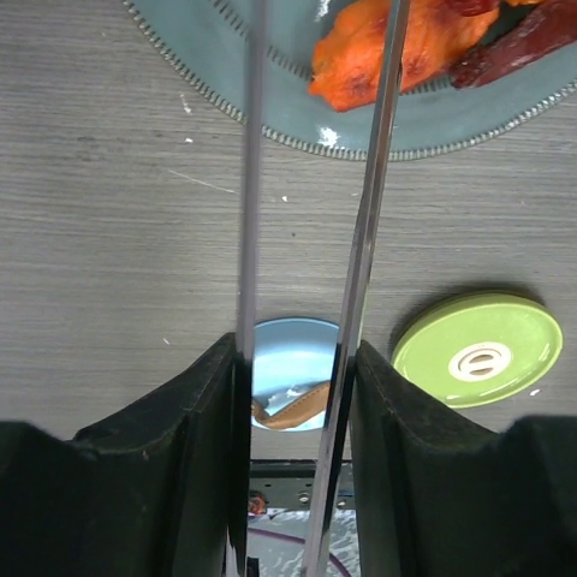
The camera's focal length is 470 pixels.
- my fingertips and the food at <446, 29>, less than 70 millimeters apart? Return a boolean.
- False
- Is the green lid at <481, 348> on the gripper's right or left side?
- It's right for the green lid at <481, 348>.
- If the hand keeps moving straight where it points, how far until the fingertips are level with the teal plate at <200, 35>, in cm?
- The teal plate at <200, 35>: 10.1 centimeters.
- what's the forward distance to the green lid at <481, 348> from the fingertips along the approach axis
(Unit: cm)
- About 9.4 centimeters, forward only.
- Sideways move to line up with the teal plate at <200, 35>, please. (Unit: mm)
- Estimate: 35 millimeters to the left.
